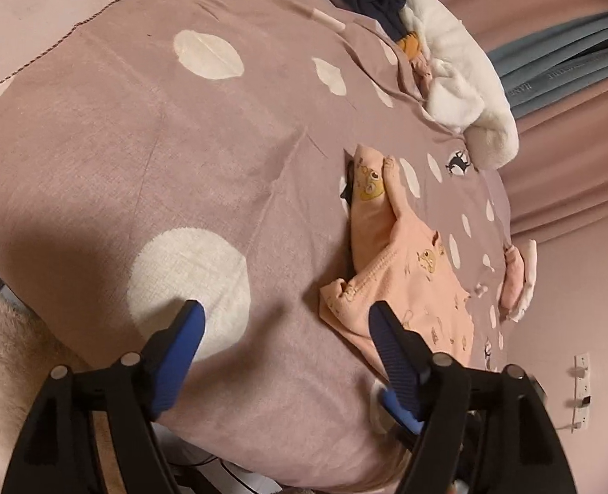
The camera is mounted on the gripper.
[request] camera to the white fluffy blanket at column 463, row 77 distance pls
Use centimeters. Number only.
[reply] 50
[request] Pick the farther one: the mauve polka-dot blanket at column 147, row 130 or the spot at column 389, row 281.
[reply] spot at column 389, row 281
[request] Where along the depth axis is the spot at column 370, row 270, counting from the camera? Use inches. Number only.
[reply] 7
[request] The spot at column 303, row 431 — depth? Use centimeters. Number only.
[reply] 15
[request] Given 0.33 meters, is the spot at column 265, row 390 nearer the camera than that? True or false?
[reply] true
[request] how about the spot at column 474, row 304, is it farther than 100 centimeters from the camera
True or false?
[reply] false
